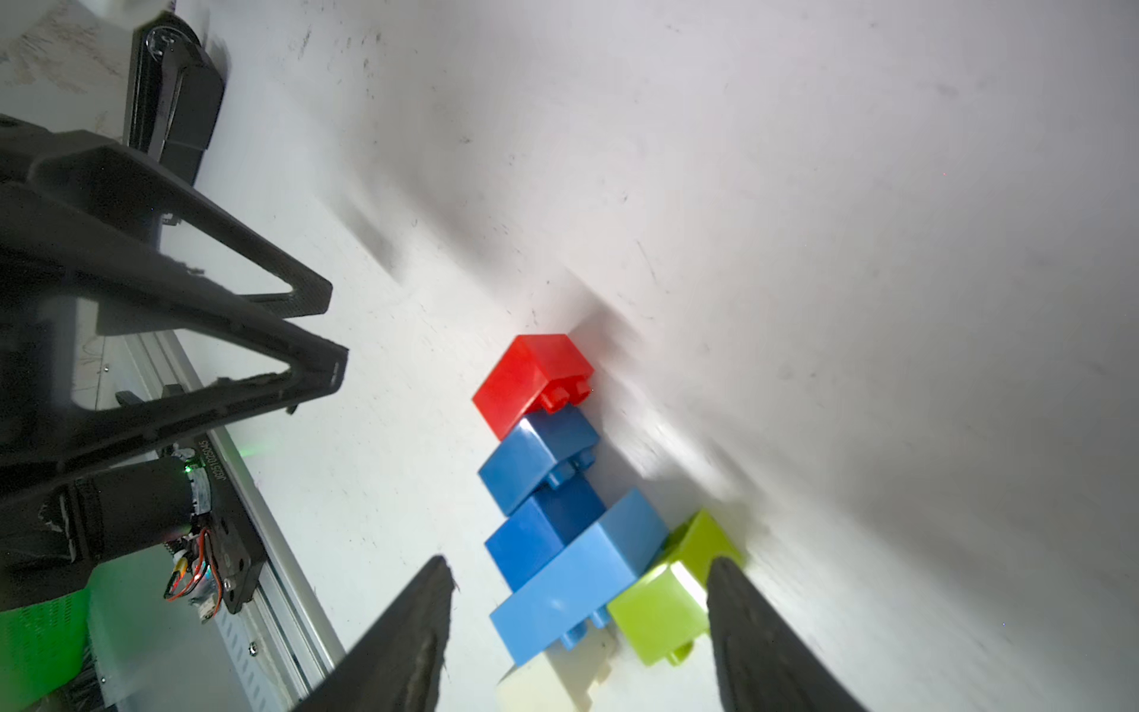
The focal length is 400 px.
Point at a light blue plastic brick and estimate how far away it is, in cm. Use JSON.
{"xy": [603, 562], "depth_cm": 12.3}
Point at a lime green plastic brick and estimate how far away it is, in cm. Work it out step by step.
Location: (658, 612)
Opposite edges: (633, 647), (728, 538)
Apparent size = sqrt((728 - 633)**2 + (647 - 538)**2) = 145 px
Actual size ~ 4.3 cm
Distance from the camera = focal length * actual size / apparent size = 400 * 4.3 / 145 = 11.9 cm
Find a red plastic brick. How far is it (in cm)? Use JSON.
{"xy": [540, 377], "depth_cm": 12.9}
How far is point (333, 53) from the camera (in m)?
0.222
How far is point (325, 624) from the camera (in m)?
0.262
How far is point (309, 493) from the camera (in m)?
0.260
